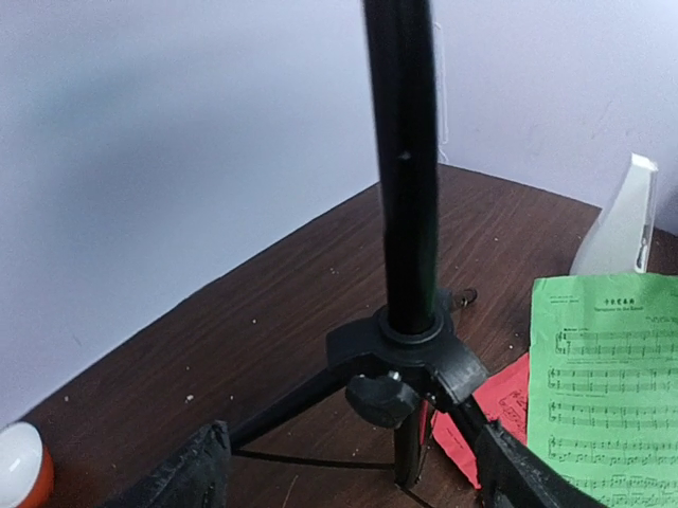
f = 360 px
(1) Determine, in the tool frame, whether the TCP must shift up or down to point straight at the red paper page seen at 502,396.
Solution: down
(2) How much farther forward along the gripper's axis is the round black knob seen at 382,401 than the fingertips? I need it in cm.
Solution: 2.6
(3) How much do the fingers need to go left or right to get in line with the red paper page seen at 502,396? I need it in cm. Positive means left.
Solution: -15.5
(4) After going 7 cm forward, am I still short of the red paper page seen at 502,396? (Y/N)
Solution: Y
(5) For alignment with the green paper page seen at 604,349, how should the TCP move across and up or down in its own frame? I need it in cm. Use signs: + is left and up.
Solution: [-28.9, -14.1]
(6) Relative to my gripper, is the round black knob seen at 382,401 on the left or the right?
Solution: right
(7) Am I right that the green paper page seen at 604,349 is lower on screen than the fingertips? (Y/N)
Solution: N
